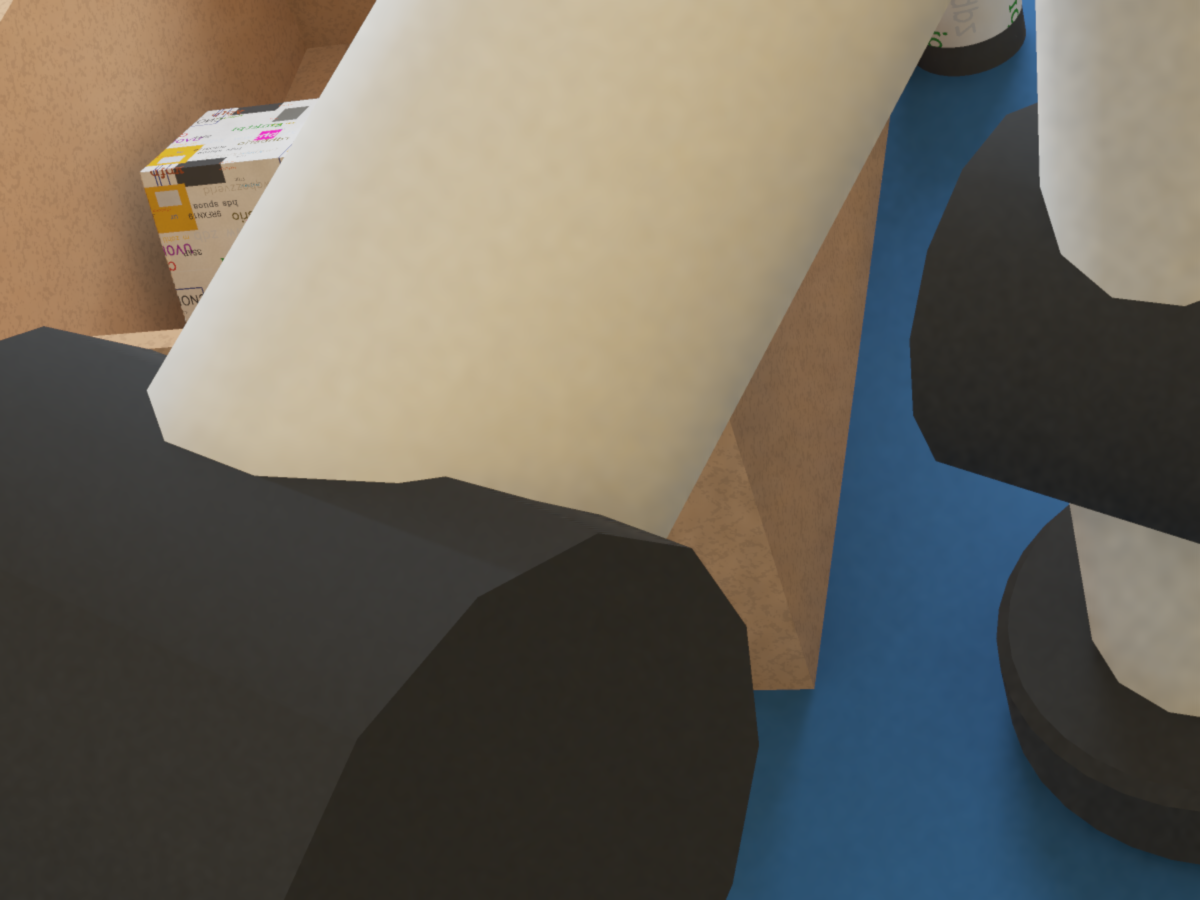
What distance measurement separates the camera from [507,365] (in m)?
0.296

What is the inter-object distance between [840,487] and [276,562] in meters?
0.498

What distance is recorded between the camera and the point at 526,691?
274mm

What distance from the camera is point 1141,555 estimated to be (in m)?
0.571

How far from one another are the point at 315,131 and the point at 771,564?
35.8 cm

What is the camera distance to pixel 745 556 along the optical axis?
0.656 metres

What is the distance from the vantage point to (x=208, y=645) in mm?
267

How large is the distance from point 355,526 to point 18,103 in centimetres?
57.5

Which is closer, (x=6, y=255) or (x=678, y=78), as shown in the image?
(x=678, y=78)

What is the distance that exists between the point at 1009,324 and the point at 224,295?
0.888 ft

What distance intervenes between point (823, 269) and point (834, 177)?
1.386ft

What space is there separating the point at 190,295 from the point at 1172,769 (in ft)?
1.472

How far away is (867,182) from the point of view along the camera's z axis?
83.8cm

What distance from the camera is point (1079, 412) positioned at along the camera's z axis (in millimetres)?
529

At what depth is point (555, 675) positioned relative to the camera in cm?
27.8

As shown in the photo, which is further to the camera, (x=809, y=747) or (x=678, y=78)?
(x=809, y=747)

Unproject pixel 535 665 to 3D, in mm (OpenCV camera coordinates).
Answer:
(-8, 27, 274)

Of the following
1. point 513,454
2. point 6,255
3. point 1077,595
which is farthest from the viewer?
point 6,255

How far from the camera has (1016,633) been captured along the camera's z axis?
0.649 metres

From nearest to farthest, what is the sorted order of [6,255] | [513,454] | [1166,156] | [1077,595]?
1. [513,454]
2. [1166,156]
3. [1077,595]
4. [6,255]

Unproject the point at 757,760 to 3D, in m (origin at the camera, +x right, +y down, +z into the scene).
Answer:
(0.050, 0.098, 0.685)

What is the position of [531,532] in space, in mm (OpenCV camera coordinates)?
(-9, 11, 277)
